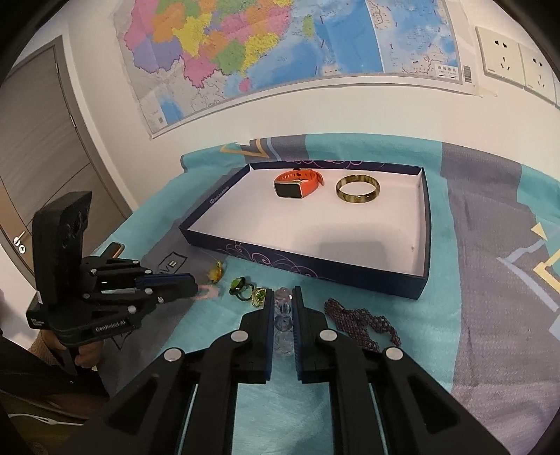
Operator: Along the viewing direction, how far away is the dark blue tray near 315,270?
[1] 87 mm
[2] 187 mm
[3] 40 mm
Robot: 2
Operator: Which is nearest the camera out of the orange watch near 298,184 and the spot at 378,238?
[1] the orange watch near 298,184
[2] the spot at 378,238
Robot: 2
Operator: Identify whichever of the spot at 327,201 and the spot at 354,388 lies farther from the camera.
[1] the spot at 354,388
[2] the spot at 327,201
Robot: 2
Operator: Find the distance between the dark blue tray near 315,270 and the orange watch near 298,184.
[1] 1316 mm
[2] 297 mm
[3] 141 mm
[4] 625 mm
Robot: 3
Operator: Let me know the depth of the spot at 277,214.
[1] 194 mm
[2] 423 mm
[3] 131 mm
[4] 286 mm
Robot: 4
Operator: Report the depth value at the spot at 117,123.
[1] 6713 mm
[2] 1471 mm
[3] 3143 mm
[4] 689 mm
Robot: 4
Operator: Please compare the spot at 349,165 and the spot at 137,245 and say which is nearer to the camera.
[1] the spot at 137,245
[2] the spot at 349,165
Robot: 2
